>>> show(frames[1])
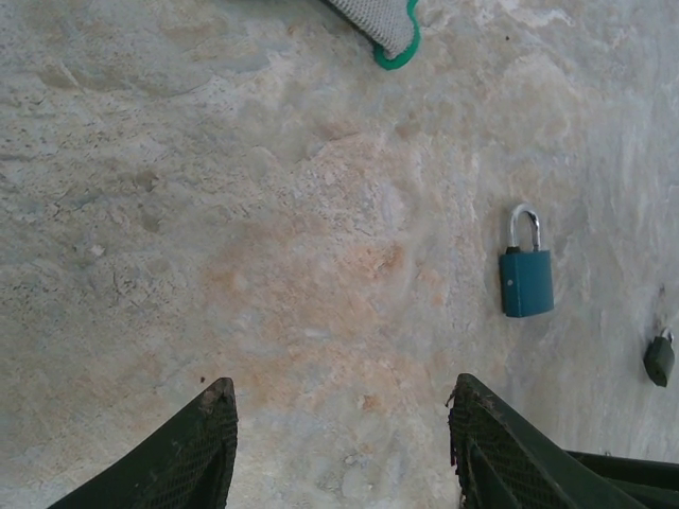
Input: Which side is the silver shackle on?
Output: Right
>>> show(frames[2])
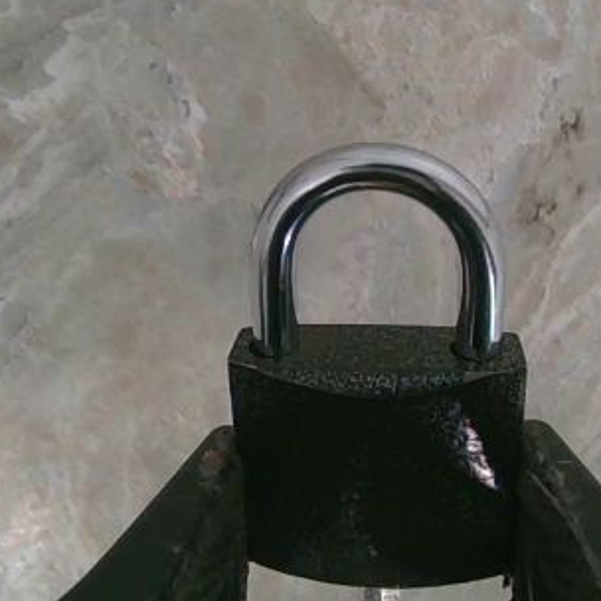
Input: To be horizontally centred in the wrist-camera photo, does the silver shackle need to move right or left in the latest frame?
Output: Left
